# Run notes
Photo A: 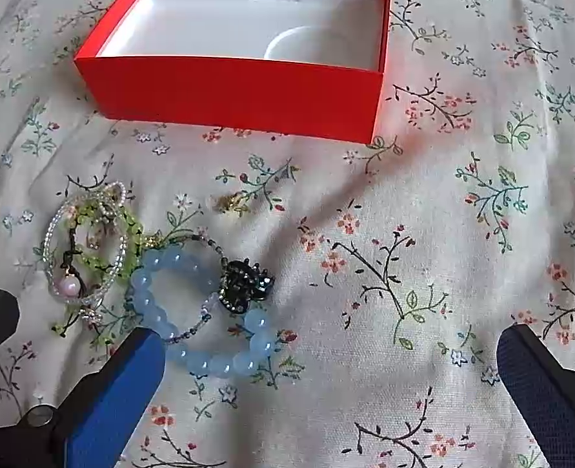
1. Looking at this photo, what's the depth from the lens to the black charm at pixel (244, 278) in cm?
The depth is 18.6 centimeters.
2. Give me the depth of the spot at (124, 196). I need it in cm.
About 21.4 centimeters from the camera.
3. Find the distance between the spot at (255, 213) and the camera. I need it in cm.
I'd say 20.5 centimeters.
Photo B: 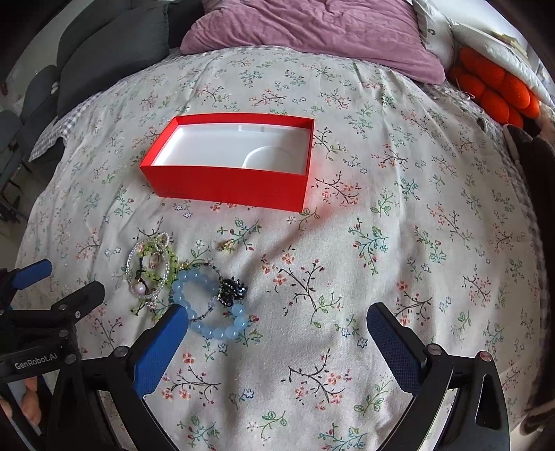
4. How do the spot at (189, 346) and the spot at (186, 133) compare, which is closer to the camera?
Going with the spot at (189, 346).
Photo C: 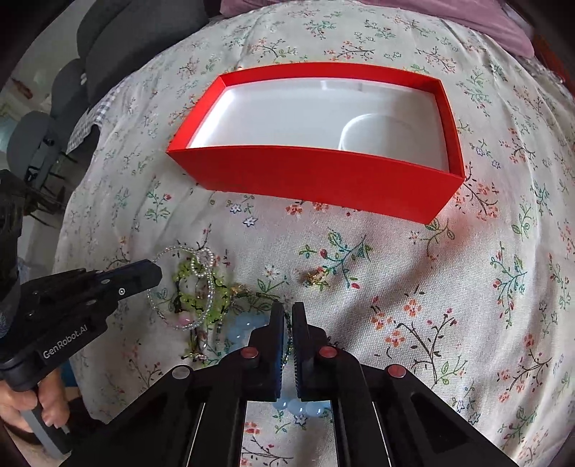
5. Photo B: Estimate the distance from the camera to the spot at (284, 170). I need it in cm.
That's 20.1 centimeters.
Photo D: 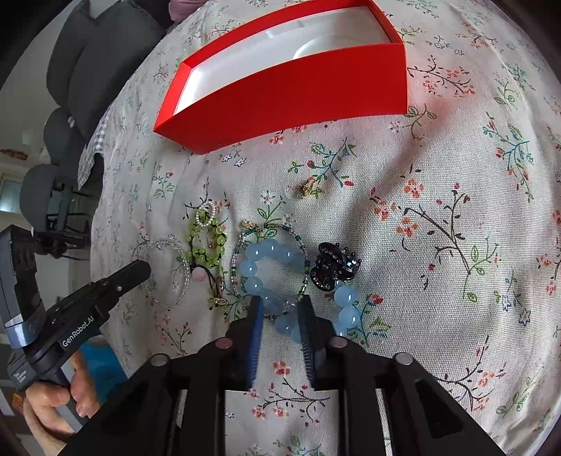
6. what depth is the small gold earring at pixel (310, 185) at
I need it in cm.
It's roughly 12.0 centimeters from the lens.
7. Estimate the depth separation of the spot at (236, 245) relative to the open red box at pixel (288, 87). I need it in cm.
Around 5.2 centimeters, I think.
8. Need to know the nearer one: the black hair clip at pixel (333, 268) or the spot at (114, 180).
The black hair clip at pixel (333, 268) is closer.
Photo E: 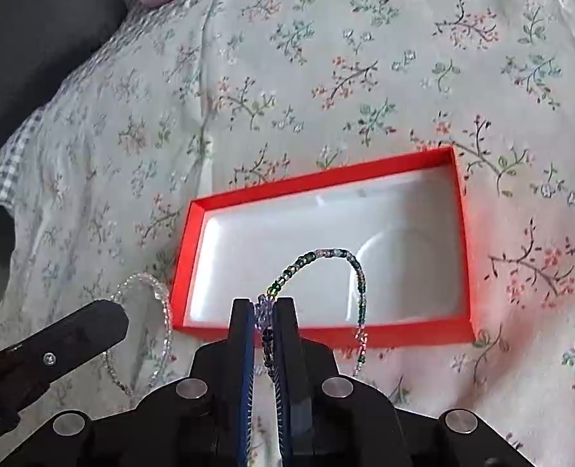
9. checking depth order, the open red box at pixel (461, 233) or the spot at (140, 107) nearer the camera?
Going with the open red box at pixel (461, 233).
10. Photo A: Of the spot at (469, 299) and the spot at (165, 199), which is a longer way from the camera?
The spot at (165, 199) is the more distant one.
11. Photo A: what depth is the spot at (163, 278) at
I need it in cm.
The spot at (163, 278) sits about 19.8 centimeters away.
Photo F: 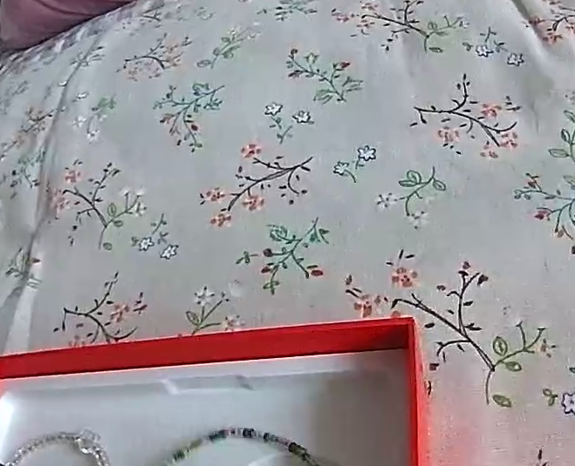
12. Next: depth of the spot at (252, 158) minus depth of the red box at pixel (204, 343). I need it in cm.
11.7 centimeters behind.
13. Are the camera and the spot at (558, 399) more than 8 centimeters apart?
yes
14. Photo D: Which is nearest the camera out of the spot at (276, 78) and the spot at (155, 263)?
The spot at (276, 78) is closer.
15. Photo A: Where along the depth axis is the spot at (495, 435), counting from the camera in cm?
About 14.6 centimeters from the camera.
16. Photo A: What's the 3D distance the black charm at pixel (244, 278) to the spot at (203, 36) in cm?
Just about 14.8 centimeters.
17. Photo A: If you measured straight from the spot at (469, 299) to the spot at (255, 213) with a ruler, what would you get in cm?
Just about 11.7 centimeters.
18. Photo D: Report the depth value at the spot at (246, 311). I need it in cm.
Somewhere near 14.0 centimeters.
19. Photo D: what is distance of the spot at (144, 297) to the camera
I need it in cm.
I'd estimate 19.9 centimeters.
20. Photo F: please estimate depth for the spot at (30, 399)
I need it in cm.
Depth: 19.4 centimeters.
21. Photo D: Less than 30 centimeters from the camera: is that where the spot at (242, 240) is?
yes
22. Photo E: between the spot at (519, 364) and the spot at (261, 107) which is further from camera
The farther one is the spot at (261, 107).
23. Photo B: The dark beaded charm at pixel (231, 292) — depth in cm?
Estimated at 18.1 centimeters.
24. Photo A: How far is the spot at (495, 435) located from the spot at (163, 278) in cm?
Around 17.7 centimeters, point to point.
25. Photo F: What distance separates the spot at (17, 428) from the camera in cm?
18.9 centimeters, roughly.
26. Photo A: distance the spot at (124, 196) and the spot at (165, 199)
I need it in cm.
Straight line: 2.7 centimeters.
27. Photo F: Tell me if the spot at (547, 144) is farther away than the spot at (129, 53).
no
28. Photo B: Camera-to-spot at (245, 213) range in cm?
I'd say 22.1 centimeters.
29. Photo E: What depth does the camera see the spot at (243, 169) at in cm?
Roughly 33.4 centimeters from the viewpoint.
